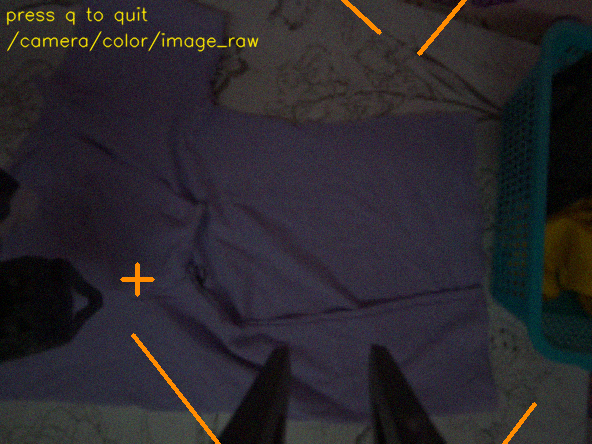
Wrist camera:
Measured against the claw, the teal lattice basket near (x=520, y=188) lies right.
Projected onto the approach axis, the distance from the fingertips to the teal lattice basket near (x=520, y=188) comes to 242 millimetres.
